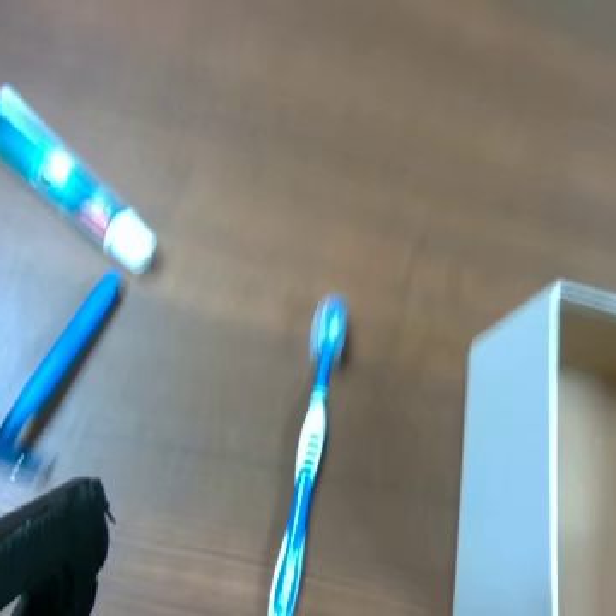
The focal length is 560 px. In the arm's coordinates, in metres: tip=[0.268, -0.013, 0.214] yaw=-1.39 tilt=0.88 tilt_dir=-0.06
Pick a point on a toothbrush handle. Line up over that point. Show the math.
Toothbrush handle: at (291, 556)
Going straight down, the gripper lands at: (254, 525)
Offset right in the picture ~ 0.020 m
Offset up in the picture ~ -0.016 m
Picture right, in the arm's axes = (cos(yaw), sin(yaw)) = (cos(-1.39), sin(-1.39)) = (0.180, -0.984)
Picture up, in the arm's axes = (-sin(yaw), cos(yaw)) = (0.984, 0.180)
Move = offset right * picture right + offset up * picture up = 0.020 * (0.180, -0.984) + (-0.016) * (0.984, 0.180) = (-0.012, -0.023) m
Goal = tip + move = (0.268, -0.013) + (-0.012, -0.023) = (0.256, -0.036) m
Length of the move = sqrt((-0.012)**2 + (-0.023)**2) = 0.026 m
Lined up before moving (within 0.02 m)? 0.026 >= 0.02, so no
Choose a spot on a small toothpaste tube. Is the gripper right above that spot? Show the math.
Small toothpaste tube: at (9, 130)
Going straight down, the gripper lands at: (254, 525)
Offset right in the picture ~ -0.166 m
Offset up in the picture ~ 0.217 m
Picture right, in the arm's axes = (cos(yaw), sin(yaw)) = (cos(-1.39), sin(-1.39)) = (0.180, -0.984)
Picture up, in the arm's axes = (-sin(yaw), cos(yaw)) = (0.984, 0.180)
Move = offset right * picture right + offset up * picture up = -0.166 * (0.180, -0.984) + 0.217 * (0.984, 0.180) = (0.184, 0.202) m
Goal = tip + move = (0.268, -0.013) + (0.184, 0.202) = (0.452, 0.189) m
Length of the move = sqrt(0.184**2 + 0.202**2) = 0.273 m
Lined up (within 0.02 m)? 0.273 >= 0.02, so no
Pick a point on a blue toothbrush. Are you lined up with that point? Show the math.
Blue toothbrush: at (332, 315)
Going straight down, the gripper lands at: (254, 525)
Offset right in the picture ~ 0.035 m
Offset up in the picture ~ 0.119 m
Picture right, in the arm's axes = (cos(yaw), sin(yaw)) = (cos(-1.39), sin(-1.39)) = (0.180, -0.984)
Picture up, in the arm's axes = (-sin(yaw), cos(yaw)) = (0.984, 0.180)
Move = offset right * picture right + offset up * picture up = 0.035 * (0.180, -0.984) + 0.119 * (0.984, 0.180) = (0.123, -0.013) m
Goal = tip + move = (0.268, -0.013) + (0.123, -0.013) = (0.391, -0.026) m
Length of the move = sqrt(0.123**2 + (-0.013)**2) = 0.124 m
Lined up (within 0.02 m)? 0.124 >= 0.02, so no
